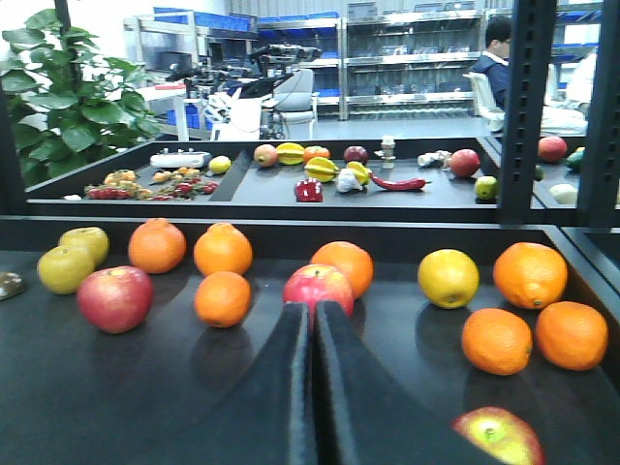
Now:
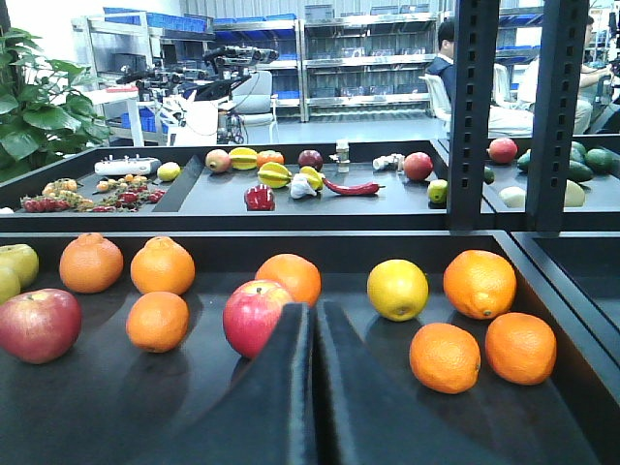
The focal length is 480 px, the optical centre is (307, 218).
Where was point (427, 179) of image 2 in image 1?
[474, 176]
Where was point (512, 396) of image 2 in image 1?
[563, 381]
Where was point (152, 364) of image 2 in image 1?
[218, 338]
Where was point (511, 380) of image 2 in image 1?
[561, 365]
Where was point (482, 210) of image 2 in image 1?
[532, 206]
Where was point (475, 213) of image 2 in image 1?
[525, 208]
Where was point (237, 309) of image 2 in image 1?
[297, 290]
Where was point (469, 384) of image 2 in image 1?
[520, 366]
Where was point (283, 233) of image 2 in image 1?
[334, 223]
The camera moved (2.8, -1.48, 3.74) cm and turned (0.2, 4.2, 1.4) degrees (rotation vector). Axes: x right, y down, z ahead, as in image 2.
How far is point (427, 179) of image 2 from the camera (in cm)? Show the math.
In image 1: (474, 176)
Lens distortion: small
With the camera's turn undone = (474, 176) rotated by (-0.2, -4.2, -1.4) degrees = (434, 175)
Parallax in x = 434 - 427 = 7 px, too small to triangulate
Estimated depth ~ 133.5 cm
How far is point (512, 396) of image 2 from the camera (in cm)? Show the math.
In image 1: (563, 381)
Lens distortion: small
With the camera's turn undone = (563, 381) rotated by (-0.2, -4.2, -1.4) degrees = (523, 371)
Parallax in y = 371 - 396 = -25 px
Pixels from centre = 371 - 218 = 153 px
Depth = (focal length * move down - pixels from centre * move ahead) / parallax = (480 * (-1.48) - 153 * 3.74) / (-25) = (-710.4 - 572.22) / (-25) = -1282.62 / (-25) = 51.3 cm
